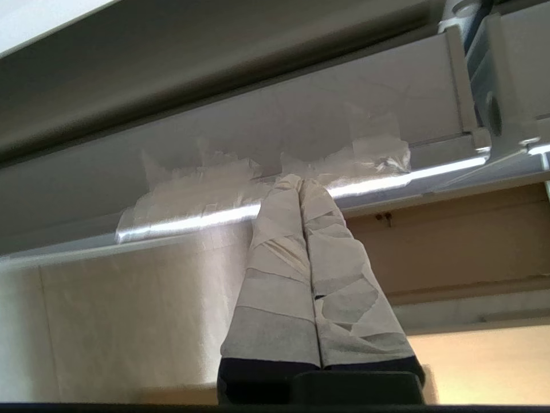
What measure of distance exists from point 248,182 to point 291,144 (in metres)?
0.04

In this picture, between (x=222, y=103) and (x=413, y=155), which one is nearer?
(x=413, y=155)

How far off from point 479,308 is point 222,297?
1.47 meters

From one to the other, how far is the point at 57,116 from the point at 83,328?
1213 millimetres

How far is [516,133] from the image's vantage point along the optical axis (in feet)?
0.76

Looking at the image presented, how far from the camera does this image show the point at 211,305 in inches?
79.30

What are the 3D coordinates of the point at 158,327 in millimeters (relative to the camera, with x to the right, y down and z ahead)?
(-520, 539, 1643)

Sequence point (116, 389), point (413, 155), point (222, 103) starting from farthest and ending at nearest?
point (116, 389)
point (222, 103)
point (413, 155)

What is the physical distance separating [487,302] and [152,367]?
72.72 inches

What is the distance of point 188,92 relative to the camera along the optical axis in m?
0.30

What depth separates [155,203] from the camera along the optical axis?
0.30 m

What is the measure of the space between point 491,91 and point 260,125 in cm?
15.6

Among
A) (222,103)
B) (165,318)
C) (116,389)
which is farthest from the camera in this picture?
(165,318)

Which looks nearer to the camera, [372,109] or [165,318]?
[372,109]

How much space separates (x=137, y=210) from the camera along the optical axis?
0.999ft

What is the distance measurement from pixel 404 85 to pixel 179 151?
17.3 centimetres

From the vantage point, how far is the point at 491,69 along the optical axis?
24.4 centimetres

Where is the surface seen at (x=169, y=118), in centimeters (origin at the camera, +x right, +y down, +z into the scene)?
(-8.5, -7.1, 30.0)

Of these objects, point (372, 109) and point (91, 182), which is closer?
point (372, 109)

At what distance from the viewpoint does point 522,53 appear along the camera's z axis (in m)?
0.23

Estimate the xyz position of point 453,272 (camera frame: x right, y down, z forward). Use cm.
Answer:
(104.8, 38.5, 221.5)

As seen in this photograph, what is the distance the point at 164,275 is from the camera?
68.97 inches

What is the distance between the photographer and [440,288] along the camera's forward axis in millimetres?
2213
